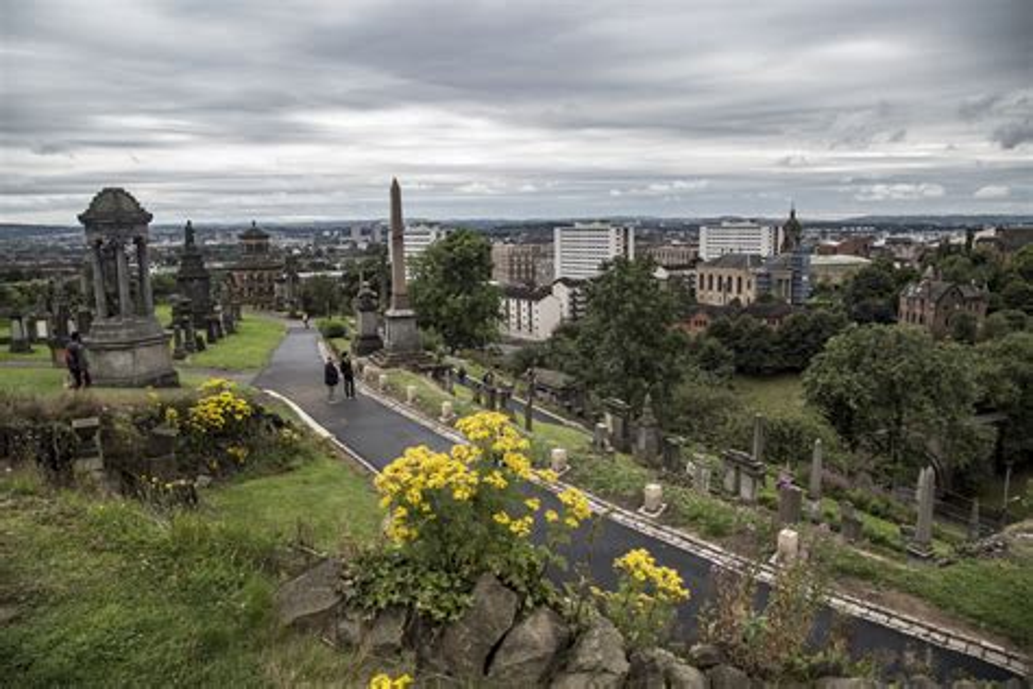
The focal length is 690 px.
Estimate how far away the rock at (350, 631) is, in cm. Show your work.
Endpoints: (350, 611), (350, 646)
True size ≈ 30.4 cm
Apparent size = 646 − 611 = 35 px
Depth = focal length × true size / apparent size = 690 × 30.4 / 35 = 599.3 cm
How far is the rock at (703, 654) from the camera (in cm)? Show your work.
Endpoints: (687, 656), (723, 656)
True size ≈ 33.1 cm
Apparent size = 723 − 687 = 36 px
Depth = focal length × true size / apparent size = 690 × 33.1 / 36 = 634.4 cm
